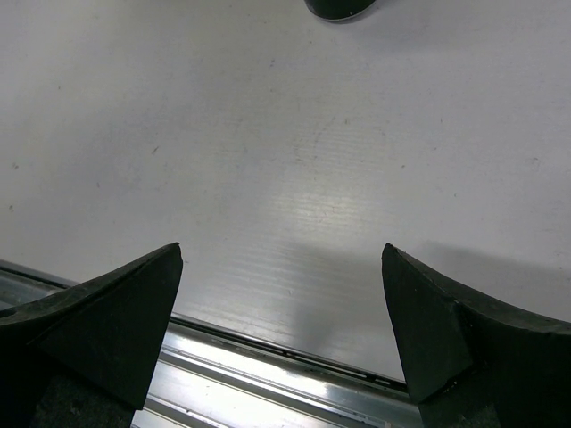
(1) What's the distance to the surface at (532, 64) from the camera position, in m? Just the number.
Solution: 0.184
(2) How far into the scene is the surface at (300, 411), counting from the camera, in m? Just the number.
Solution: 0.185
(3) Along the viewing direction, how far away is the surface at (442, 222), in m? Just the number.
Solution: 0.182
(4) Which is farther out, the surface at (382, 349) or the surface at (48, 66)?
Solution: surface at (48, 66)
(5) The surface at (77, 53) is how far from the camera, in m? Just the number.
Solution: 0.332
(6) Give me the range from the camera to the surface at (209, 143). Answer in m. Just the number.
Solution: 0.249
